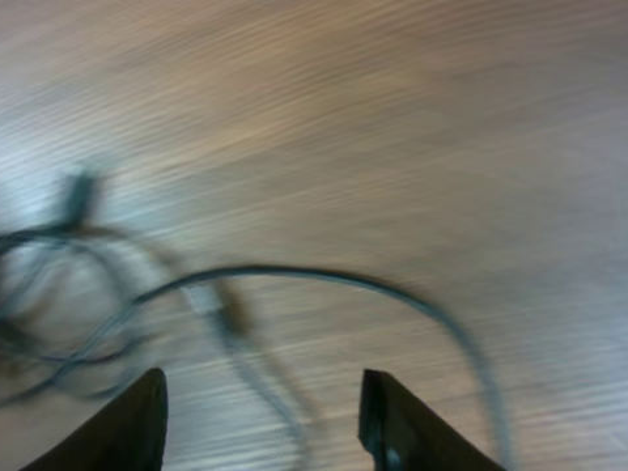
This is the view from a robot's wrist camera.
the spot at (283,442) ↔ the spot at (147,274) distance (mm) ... 100
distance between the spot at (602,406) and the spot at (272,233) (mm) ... 148
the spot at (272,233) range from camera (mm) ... 182
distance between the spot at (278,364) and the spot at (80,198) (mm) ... 119
